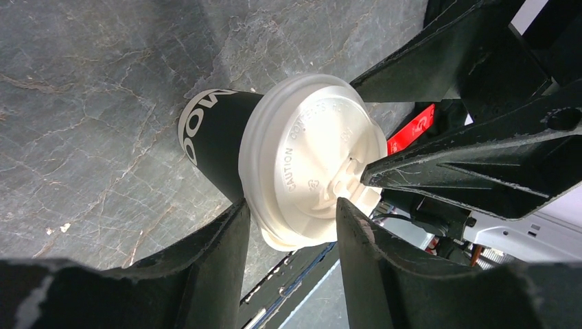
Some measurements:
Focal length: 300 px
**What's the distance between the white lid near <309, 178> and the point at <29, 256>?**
177 millimetres.

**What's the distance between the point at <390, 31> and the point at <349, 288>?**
345 millimetres.

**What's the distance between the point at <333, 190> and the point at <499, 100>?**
108 millimetres.

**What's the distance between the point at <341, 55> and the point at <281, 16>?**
94 millimetres.

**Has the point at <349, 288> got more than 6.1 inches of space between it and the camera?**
No.

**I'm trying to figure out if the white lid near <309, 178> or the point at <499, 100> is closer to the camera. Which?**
The white lid near <309, 178>.

